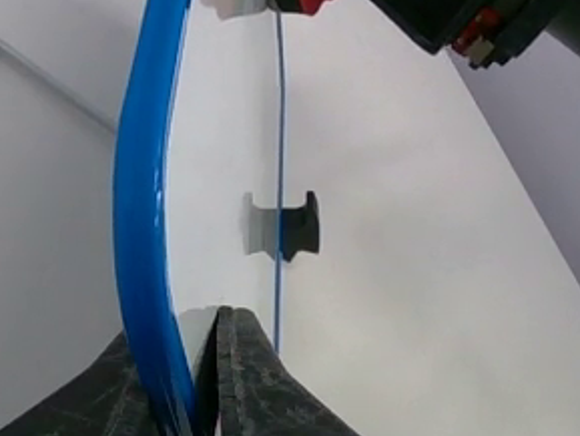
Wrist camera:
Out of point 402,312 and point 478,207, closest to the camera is point 402,312.
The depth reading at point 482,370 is 51 cm.
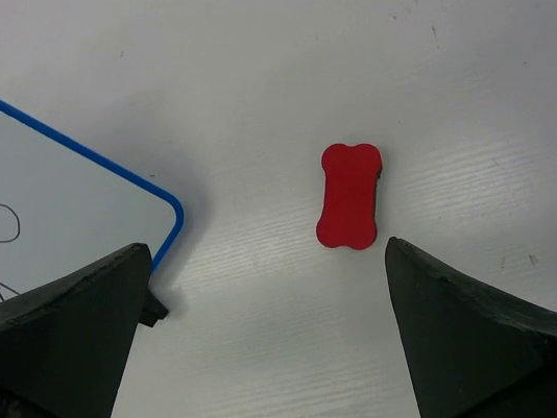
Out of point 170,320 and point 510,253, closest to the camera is point 510,253.
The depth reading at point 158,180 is 35 cm.
